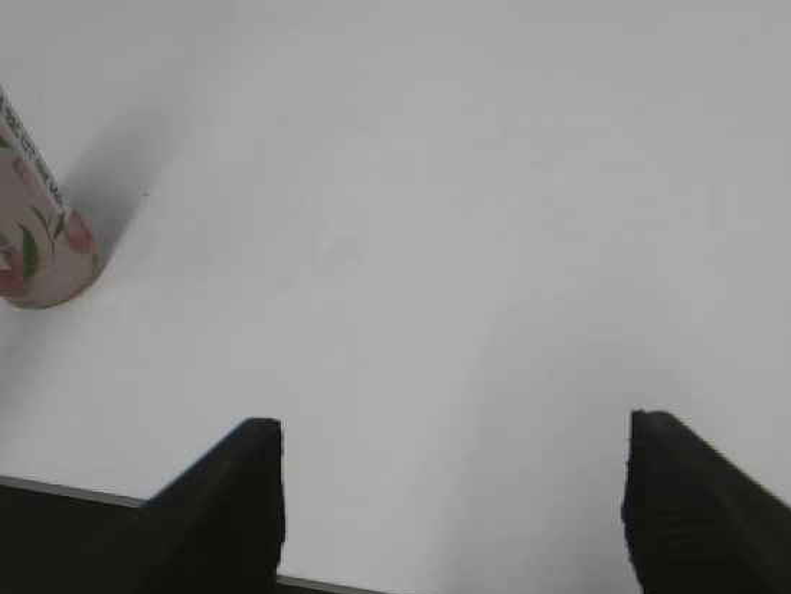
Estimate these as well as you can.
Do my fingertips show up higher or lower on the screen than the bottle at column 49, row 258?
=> Lower
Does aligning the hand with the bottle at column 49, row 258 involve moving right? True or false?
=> False
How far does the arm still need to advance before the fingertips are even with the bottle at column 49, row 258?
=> 27.4 centimetres
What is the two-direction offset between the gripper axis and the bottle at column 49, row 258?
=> Left by 21.7 centimetres; down by 5.8 centimetres
